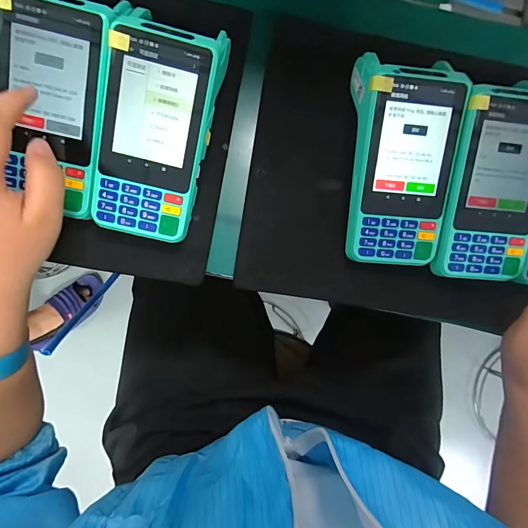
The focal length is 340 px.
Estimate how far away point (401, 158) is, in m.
0.245
